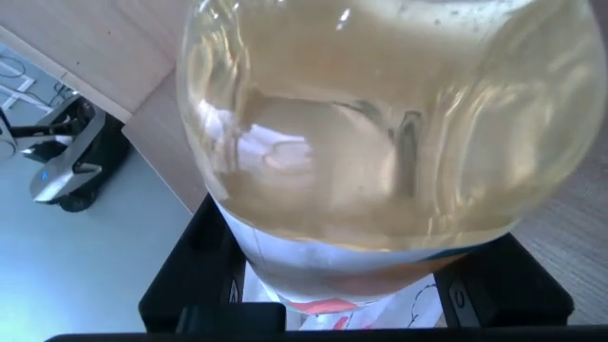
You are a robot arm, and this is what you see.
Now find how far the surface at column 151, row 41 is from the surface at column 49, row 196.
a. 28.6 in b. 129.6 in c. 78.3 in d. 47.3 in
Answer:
d.
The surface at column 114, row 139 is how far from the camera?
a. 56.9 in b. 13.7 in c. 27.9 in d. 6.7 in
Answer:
a.
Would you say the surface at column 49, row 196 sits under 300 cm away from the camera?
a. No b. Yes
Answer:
b.
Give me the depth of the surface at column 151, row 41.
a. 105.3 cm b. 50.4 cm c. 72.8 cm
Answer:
b.
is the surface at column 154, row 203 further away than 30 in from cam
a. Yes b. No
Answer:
a.
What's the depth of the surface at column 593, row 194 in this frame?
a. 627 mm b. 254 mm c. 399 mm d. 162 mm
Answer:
b.
